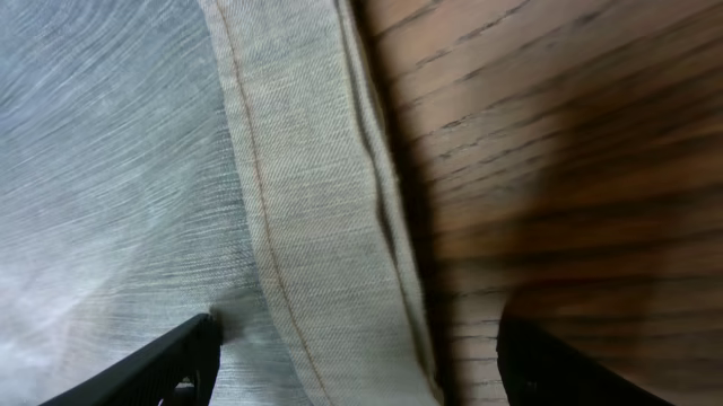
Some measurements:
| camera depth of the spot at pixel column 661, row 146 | 0.075 m |
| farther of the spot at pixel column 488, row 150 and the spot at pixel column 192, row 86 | The spot at pixel column 192, row 86 |
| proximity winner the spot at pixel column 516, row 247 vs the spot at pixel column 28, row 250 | The spot at pixel column 516, row 247 |
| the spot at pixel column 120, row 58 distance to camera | 0.122 m |
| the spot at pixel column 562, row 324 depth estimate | 0.093 m |
